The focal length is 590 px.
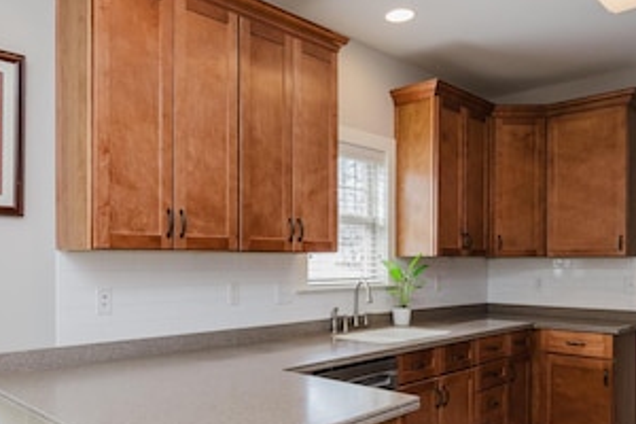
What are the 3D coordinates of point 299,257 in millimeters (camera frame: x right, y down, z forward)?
(-111, 272, 3380)

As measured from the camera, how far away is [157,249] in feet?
7.58

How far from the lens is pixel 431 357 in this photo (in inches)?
127

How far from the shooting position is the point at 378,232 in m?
4.05

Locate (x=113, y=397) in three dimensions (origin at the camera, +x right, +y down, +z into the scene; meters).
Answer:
(-0.64, 0.58, 1.77)

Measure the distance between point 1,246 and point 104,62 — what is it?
78 cm

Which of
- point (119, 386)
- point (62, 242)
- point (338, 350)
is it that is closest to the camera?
point (119, 386)

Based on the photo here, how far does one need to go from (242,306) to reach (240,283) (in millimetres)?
122

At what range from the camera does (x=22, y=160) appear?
2.22 m

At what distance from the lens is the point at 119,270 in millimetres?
2529

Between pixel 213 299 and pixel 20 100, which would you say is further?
pixel 213 299

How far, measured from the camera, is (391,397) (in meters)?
1.76

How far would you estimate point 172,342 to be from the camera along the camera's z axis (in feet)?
8.73

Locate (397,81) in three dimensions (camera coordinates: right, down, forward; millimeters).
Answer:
(529, -867, 4247)

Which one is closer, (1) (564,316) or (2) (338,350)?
(2) (338,350)

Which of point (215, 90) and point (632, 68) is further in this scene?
point (632, 68)

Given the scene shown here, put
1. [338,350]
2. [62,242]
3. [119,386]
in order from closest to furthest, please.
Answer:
[119,386] < [62,242] < [338,350]

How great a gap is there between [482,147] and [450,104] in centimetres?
50

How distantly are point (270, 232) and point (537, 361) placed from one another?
245 cm

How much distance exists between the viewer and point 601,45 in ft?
13.5

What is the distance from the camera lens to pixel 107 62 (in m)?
2.21

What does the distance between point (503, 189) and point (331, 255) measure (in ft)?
5.16

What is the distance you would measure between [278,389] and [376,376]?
3.30 feet
